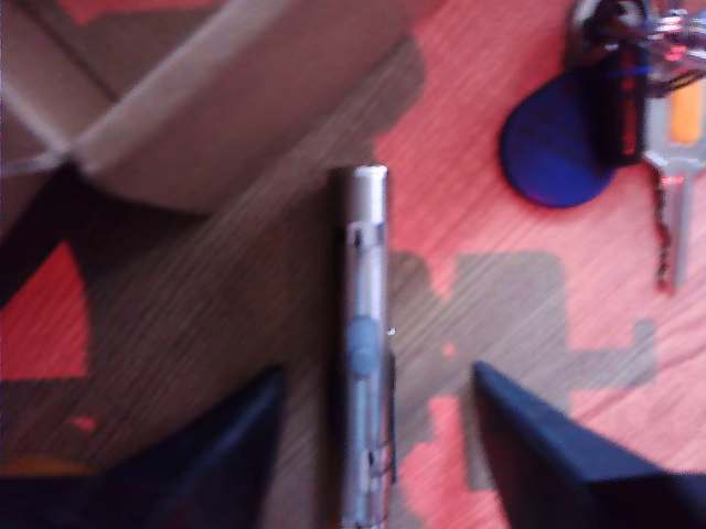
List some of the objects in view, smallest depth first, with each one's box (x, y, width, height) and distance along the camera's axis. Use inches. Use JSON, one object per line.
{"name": "cardboard box", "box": [2, 0, 436, 229], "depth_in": 3.1}
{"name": "blue key fob", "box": [500, 71, 114, 137], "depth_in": 5.2}
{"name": "silver key", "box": [645, 97, 61, 195], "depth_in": 5.3}

